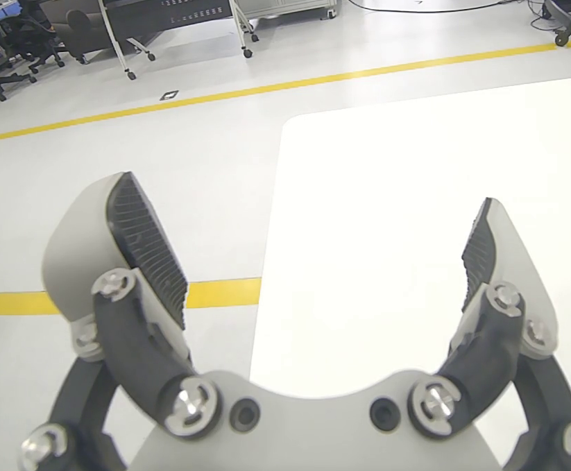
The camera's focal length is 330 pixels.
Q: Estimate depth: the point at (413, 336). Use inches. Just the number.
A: 10.9
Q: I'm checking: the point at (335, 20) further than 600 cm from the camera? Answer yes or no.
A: No
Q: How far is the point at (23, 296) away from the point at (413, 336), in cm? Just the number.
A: 171.9
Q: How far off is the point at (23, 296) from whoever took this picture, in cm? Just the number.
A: 149.7
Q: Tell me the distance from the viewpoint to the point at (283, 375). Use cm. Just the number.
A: 29.1
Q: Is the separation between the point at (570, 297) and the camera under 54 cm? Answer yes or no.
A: Yes
